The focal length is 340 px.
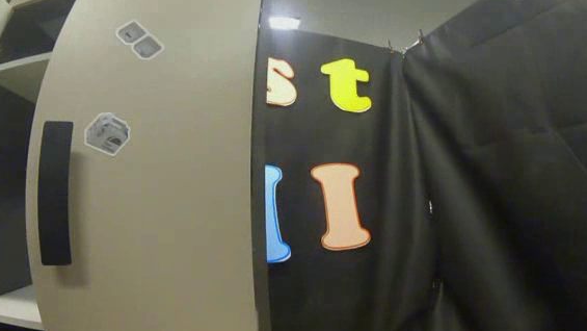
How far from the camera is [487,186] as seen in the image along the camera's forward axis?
0.819 m

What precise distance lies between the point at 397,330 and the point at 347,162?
2.165 ft

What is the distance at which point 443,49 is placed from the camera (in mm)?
1034

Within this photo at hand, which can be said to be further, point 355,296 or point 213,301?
point 355,296

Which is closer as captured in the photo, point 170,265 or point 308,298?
point 170,265

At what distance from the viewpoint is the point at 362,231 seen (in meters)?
1.008

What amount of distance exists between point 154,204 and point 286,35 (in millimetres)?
1063

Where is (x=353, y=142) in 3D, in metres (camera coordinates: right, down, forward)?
(0.200, -0.091, 1.097)

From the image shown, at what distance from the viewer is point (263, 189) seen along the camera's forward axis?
39.0 centimetres

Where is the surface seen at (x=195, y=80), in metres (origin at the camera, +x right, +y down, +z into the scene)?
(-0.115, -0.115, 0.367)

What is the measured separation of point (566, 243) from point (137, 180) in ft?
2.735

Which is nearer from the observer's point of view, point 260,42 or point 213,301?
point 213,301

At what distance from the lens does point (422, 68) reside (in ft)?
3.793

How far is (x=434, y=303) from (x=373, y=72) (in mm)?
1004

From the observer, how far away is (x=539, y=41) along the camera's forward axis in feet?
2.081

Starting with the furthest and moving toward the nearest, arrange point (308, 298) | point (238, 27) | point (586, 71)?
1. point (308, 298)
2. point (586, 71)
3. point (238, 27)

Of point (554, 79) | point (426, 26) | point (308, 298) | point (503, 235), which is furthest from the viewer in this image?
point (426, 26)

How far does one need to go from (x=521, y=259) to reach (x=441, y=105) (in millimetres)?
625

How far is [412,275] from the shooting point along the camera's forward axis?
97.7cm

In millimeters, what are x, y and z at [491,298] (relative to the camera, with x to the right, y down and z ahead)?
(558, 408, 737)

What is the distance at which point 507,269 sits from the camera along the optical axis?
724 mm

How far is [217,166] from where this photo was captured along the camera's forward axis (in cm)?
36.7

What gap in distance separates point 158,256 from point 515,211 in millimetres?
821
